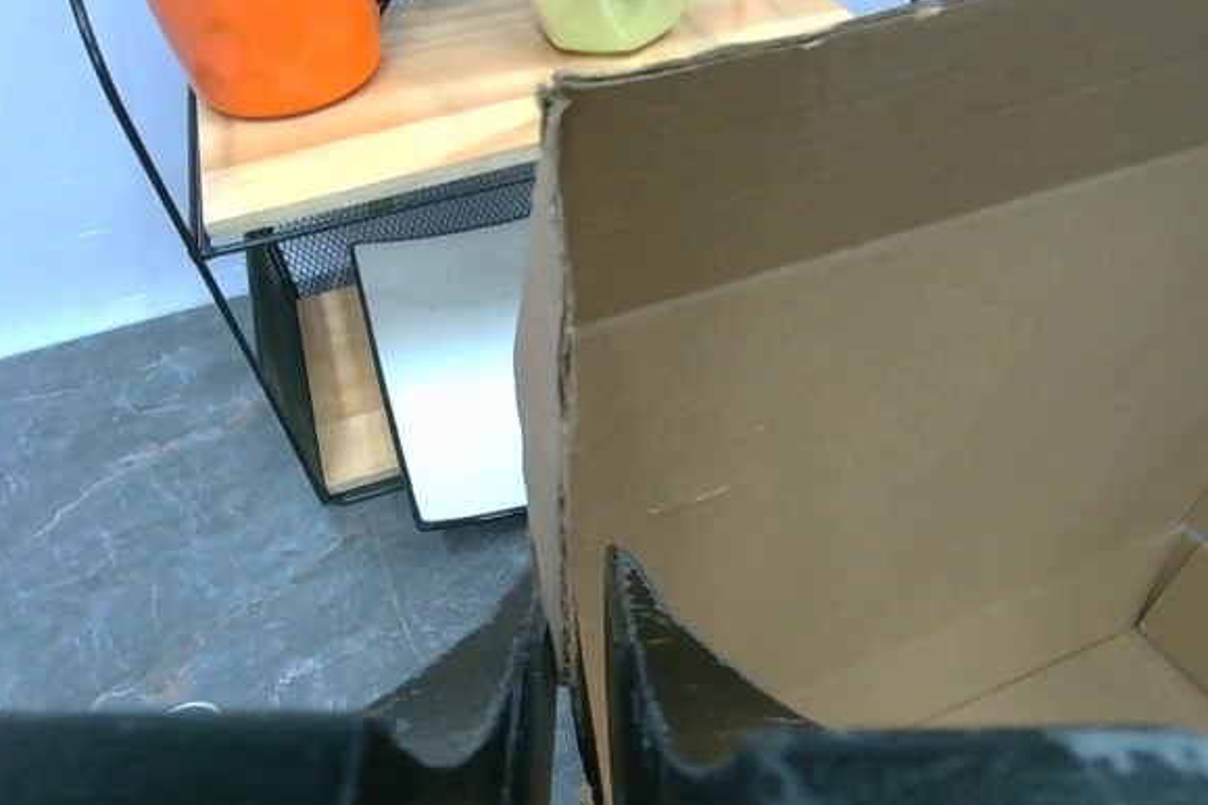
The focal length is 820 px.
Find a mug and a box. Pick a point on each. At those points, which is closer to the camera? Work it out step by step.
Mug: pixel (595, 9), depth ≈ 33.0 cm
Box: pixel (883, 353), depth ≈ 17.5 cm
Compare the depths: 17.5 < 33.0
Closer to the camera: box
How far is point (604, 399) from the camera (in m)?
0.151
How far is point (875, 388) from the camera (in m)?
0.182
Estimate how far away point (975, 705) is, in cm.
33.2
